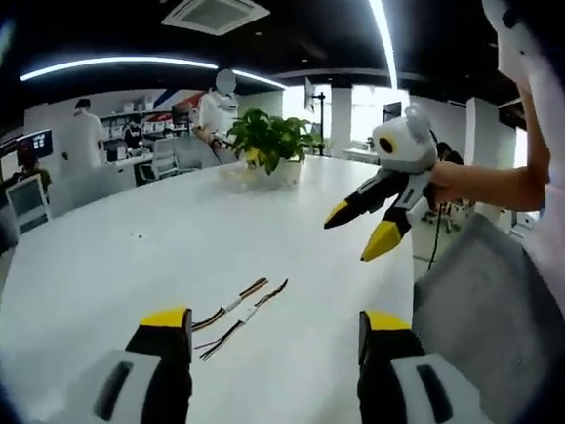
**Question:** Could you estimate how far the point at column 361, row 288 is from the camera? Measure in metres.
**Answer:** 0.308 metres.

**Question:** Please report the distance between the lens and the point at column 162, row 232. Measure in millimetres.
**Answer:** 469 millimetres.

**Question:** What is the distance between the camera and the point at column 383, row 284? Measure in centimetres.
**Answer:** 31.3 centimetres.

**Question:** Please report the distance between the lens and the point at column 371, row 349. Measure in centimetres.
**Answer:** 6.7 centimetres.

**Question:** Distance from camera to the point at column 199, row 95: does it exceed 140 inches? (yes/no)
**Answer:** Yes.

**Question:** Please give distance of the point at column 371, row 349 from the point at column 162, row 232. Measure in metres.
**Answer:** 0.532 metres.

